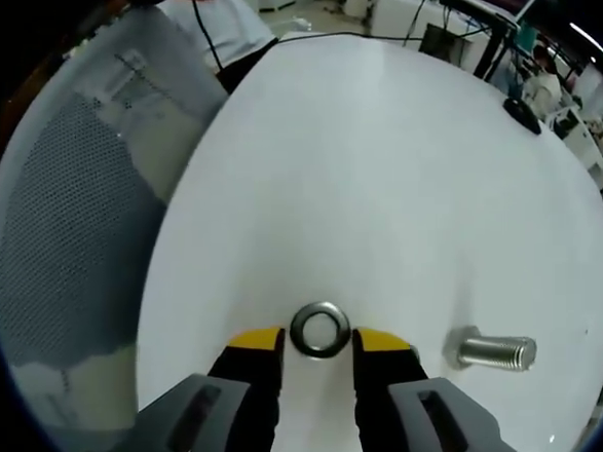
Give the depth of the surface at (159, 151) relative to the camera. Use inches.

The estimated depth of the surface at (159, 151) from the camera is 6.3 in.

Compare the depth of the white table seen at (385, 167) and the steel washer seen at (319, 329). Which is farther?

When the white table seen at (385, 167) and the steel washer seen at (319, 329) are compared by camera distance, the farther is the white table.

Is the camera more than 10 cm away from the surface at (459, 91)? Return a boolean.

True

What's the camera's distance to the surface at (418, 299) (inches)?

Looking through the camera, the surface at (418, 299) is about 4.9 in away.

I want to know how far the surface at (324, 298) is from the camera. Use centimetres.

From where the picture was taken, the surface at (324, 298) is about 12.8 cm away.

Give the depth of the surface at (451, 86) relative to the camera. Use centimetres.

Relative to the camera, the surface at (451, 86) sits at a depth of 22.5 cm.

